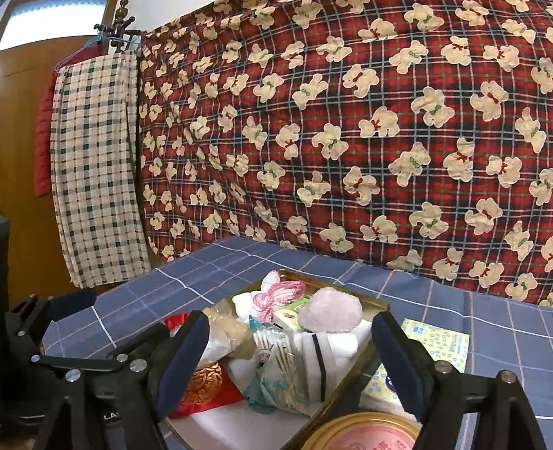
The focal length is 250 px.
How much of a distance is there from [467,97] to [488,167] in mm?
125

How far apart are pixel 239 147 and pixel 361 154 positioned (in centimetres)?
30.1

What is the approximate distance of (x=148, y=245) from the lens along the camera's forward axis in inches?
37.70

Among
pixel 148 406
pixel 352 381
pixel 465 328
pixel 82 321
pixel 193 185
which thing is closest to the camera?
pixel 148 406

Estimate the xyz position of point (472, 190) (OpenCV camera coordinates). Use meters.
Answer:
(0.337, -0.069, 0.336)

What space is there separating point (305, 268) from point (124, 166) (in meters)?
0.81

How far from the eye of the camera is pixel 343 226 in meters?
0.51

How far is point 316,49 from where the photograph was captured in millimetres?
435

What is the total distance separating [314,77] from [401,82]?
177 mm

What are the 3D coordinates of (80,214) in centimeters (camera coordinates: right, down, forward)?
(-79.4, -6.2, 78.7)

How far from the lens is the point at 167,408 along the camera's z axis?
59 millimetres

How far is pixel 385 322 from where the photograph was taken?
9.4 cm

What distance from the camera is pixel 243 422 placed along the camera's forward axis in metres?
0.19

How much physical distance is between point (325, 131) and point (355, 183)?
117 mm

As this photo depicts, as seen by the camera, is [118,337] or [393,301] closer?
[118,337]

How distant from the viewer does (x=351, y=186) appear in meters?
0.47

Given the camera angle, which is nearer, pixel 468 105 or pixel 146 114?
pixel 468 105

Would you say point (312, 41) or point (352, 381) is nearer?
point (352, 381)

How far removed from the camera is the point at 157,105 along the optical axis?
795 millimetres

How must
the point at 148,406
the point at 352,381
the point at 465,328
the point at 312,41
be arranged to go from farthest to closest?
the point at 312,41
the point at 465,328
the point at 352,381
the point at 148,406

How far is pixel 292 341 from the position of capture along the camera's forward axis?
9.73 inches

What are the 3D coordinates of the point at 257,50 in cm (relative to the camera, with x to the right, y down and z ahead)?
(-5.2, -43.7, 51.7)

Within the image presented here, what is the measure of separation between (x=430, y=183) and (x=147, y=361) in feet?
1.50
